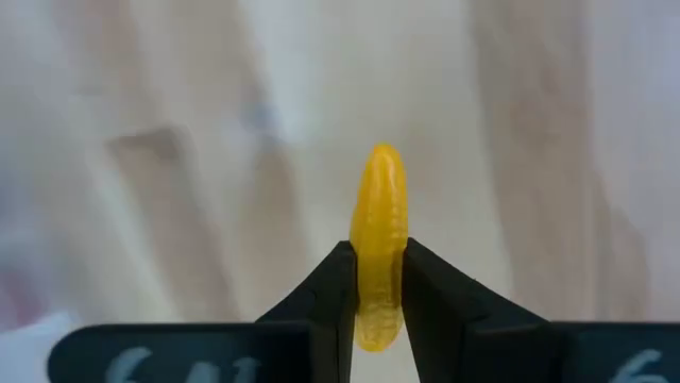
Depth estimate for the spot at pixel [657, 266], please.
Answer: Around 16.1 centimeters.
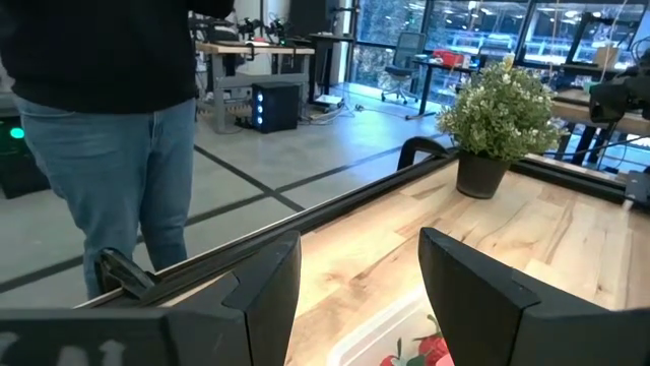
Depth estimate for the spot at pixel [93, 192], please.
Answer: Around 82.9 centimeters.
